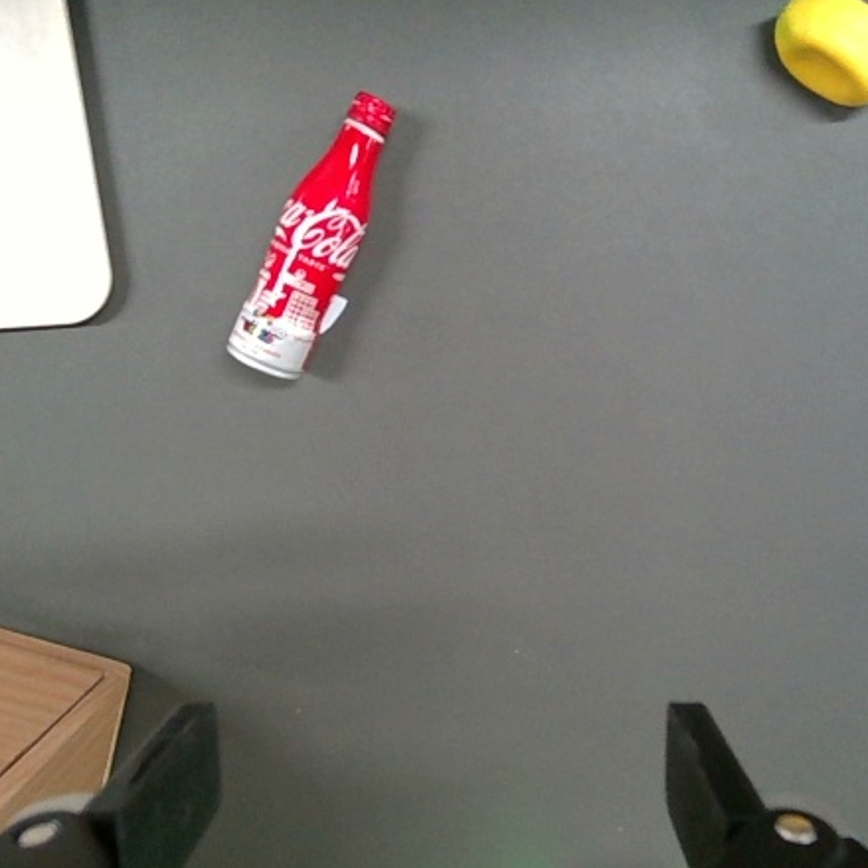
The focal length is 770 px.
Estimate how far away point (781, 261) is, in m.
0.529
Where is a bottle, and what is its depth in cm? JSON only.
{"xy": [295, 301], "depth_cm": 49.6}
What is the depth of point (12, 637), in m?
0.570
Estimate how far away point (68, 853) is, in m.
0.092
